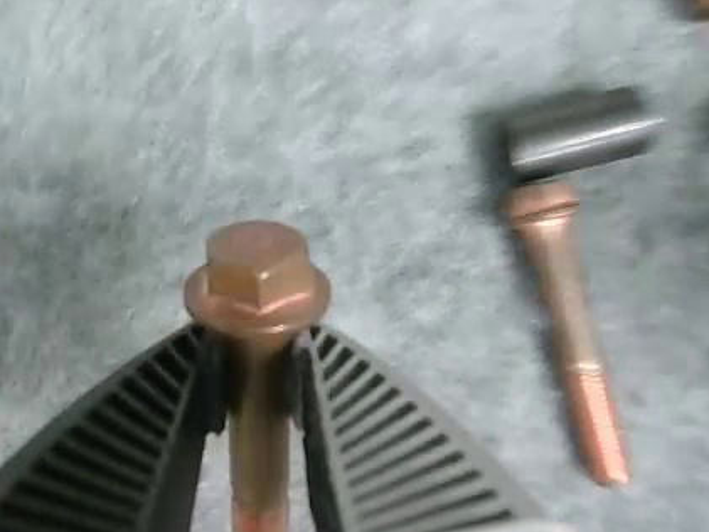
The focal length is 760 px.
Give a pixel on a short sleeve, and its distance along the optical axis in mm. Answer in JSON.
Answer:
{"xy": [578, 133], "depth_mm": 189}

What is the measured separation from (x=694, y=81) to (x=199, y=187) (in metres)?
0.13

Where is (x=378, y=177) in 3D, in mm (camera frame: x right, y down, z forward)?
(6, -24, 204)

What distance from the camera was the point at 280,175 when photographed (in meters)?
0.20

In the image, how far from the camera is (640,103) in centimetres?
18.9

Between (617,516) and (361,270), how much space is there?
85mm

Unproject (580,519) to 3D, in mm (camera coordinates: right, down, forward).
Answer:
(54, 61, 195)

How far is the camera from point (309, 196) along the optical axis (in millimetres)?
204

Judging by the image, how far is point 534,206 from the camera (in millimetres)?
189

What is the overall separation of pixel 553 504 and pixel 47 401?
0.13 meters

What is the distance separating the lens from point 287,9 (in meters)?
0.21

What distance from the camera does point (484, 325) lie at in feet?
0.66

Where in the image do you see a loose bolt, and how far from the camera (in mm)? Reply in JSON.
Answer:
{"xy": [561, 332], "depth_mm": 192}

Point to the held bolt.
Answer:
[258, 288]

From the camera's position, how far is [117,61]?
8.21 inches

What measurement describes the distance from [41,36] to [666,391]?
193 mm

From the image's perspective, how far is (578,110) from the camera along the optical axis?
19.1cm
